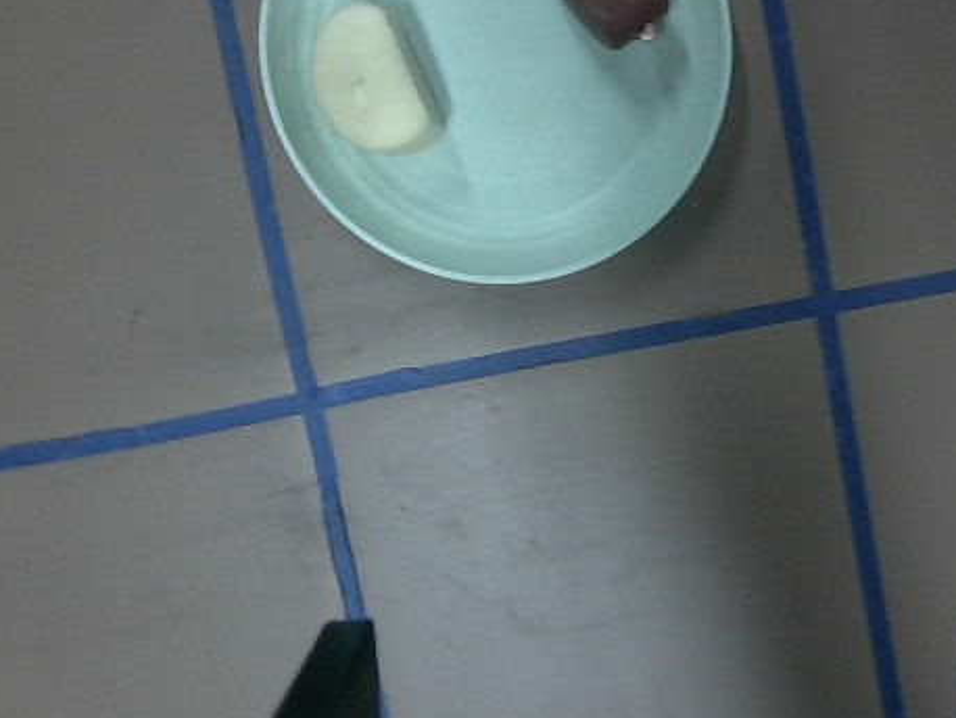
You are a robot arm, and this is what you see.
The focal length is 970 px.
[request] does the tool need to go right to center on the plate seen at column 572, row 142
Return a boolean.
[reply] False
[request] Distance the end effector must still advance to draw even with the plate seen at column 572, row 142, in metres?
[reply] Approximately 0.285 metres
